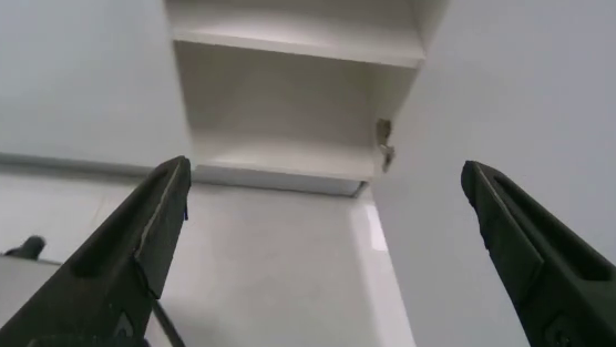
[request] Which is further off, the surface at (476, 140) or the surface at (21, 61)? Answer in JSON.
[reply] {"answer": "surface at (21, 61)"}
[request] distance from camera to the surface at (135, 24) in metres? No need to be exact. Answer in JSON.
[reply] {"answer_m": 0.50}
[request] What's the depth to the surface at (305, 39) in metres? No need to be exact. Answer in JSON.
[reply] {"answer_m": 0.52}
